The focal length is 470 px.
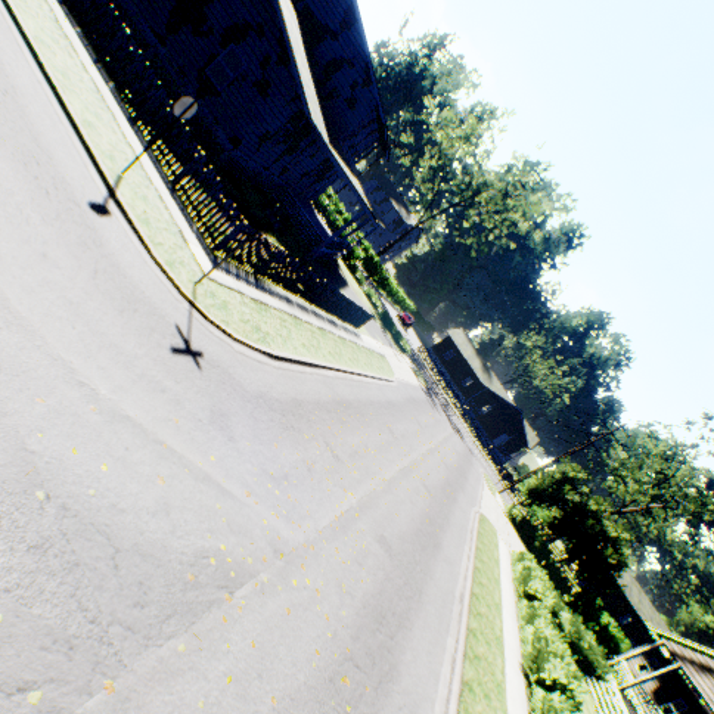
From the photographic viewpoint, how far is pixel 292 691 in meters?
5.61

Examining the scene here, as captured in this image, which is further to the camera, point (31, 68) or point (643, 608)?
point (643, 608)

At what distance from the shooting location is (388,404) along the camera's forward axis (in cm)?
2286

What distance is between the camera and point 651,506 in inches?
2107

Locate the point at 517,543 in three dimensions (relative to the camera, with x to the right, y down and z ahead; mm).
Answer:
(11581, 13669, 33802)

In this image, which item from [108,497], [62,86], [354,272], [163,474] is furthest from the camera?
[354,272]

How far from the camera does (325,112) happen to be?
2959 cm

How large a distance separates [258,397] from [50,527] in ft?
19.9

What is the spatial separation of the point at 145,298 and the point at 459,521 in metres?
17.3

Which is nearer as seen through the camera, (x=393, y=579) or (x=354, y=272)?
(x=393, y=579)

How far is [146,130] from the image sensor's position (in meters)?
14.4

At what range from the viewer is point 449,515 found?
19.8 metres

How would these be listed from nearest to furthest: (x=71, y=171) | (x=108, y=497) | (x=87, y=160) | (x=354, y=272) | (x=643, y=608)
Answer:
(x=108, y=497), (x=71, y=171), (x=87, y=160), (x=354, y=272), (x=643, y=608)

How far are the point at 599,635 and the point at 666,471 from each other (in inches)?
856

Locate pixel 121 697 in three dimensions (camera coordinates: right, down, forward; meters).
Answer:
(-2.08, 3.01, 3.79)

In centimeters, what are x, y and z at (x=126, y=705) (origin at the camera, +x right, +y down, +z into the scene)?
(-204, 308, 377)

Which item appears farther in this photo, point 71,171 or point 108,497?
point 71,171

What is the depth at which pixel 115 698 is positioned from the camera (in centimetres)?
374

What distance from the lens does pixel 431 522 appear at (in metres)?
16.5

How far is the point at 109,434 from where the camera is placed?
564 centimetres

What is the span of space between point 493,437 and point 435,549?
195 feet

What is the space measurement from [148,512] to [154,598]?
1037mm

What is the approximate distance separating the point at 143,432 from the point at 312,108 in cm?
1915
